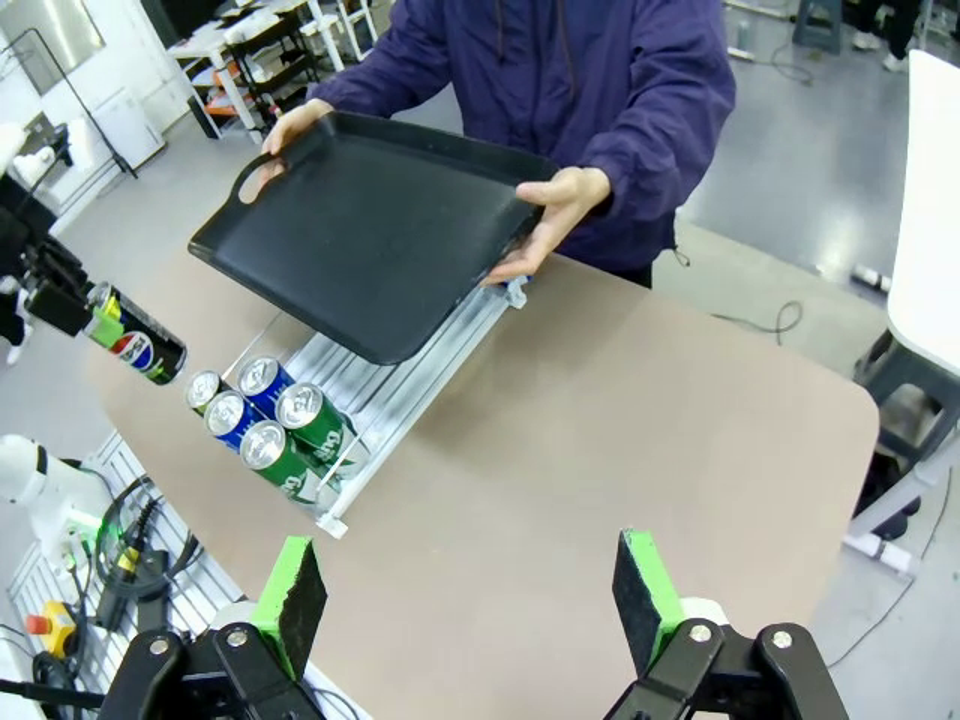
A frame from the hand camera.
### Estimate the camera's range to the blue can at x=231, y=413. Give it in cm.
About 52.0 centimeters.

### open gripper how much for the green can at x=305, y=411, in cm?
About 4.6 centimeters.

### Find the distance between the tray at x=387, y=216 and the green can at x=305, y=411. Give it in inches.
About 9.1 inches.

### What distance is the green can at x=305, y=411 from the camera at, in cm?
About 50.1 centimeters.

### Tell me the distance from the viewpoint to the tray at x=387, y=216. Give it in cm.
About 57.8 centimeters.

